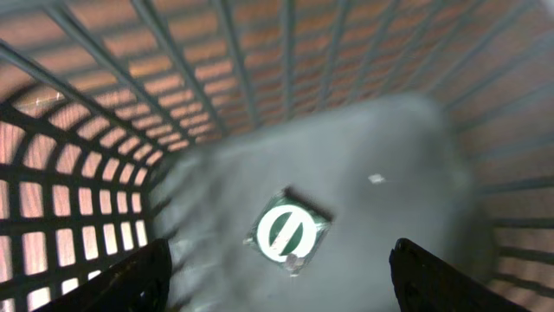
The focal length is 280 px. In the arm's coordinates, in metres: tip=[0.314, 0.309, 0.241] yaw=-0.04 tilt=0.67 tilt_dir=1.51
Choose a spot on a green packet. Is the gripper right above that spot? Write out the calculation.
Green packet: at (289, 229)
Going straight down, the gripper lands at: (274, 231)
Error right in the image ≈ 0.016 m
Error up in the image ≈ 0.002 m
Image right, in the arm's axes = (cos(yaw), sin(yaw)) = (cos(-0.04), sin(-0.04)) = (0.999, -0.040)
Image up, in the arm's axes = (-sin(yaw), cos(yaw)) = (0.040, 0.999)
Move = error right · image right + error up · image up = 0.016 · (0.999, -0.040) + 0.002 · (0.040, 0.999) = (0.016, 0.001) m
Goal = tip + move = (0.314, 0.309) + (0.016, 0.001) = (0.330, 0.310) m
Length of the move = √(0.016² + 0.001²) = 0.016 m
Lined up (within 0.02 m)? 0.016 < 0.02, so yes
